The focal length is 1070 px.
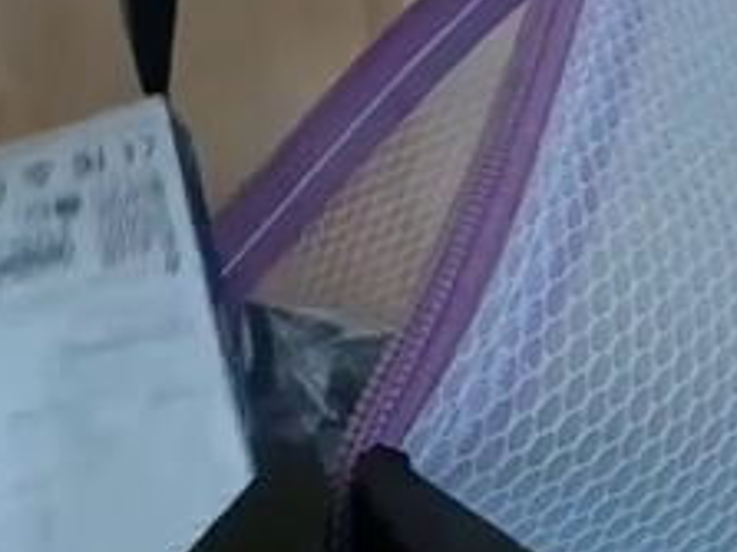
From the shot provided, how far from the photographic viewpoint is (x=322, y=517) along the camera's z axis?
86mm

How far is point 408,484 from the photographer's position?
0.306 ft

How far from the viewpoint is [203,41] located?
0.25 metres

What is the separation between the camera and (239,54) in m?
0.25

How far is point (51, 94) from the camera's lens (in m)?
0.25

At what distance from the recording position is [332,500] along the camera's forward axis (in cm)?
9.0

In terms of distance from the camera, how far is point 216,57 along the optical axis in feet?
0.82

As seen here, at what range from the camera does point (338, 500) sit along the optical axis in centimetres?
9.3
